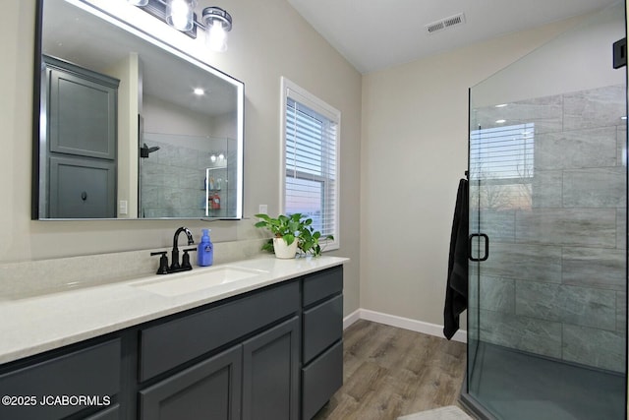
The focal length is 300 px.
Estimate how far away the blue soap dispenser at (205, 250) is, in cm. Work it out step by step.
Opposite edges: (205, 228), (205, 266)
True span ≈ 19.9 cm
Span in pixels = 266 − 228 = 38 px
Depth = focal length × true span ÷ span in pixels = 300 × 19.9 ÷ 38 = 157.1 cm
